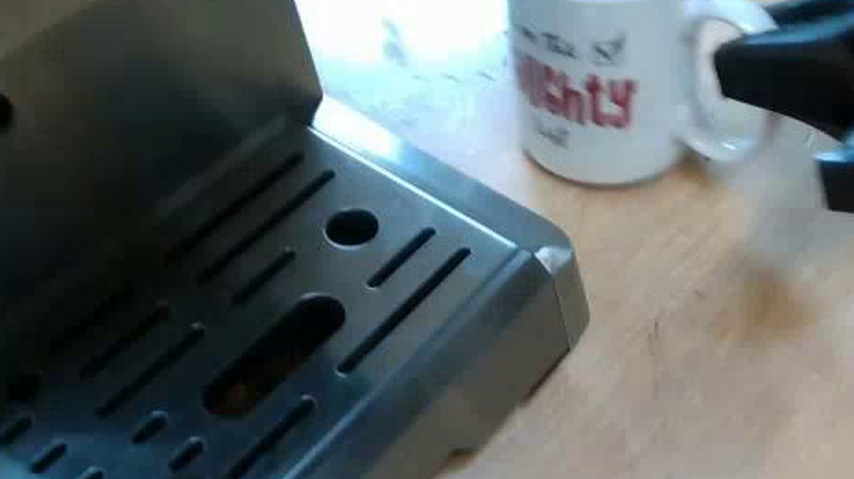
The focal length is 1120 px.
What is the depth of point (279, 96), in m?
0.42
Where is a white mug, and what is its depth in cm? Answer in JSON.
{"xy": [604, 28], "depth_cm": 41.8}
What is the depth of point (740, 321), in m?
0.45
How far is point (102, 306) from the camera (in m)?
0.37
